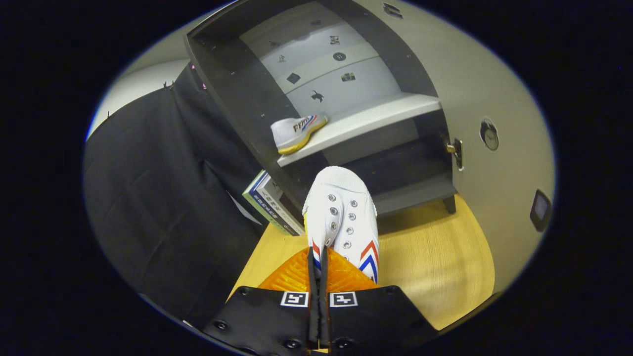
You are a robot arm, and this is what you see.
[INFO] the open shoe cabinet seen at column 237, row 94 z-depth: 0.265 m
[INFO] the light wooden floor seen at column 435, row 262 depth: 0.235 m
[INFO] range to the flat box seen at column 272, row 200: 0.425 m
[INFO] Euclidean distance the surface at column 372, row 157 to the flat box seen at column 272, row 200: 0.354 m
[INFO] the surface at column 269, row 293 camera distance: 0.063 m
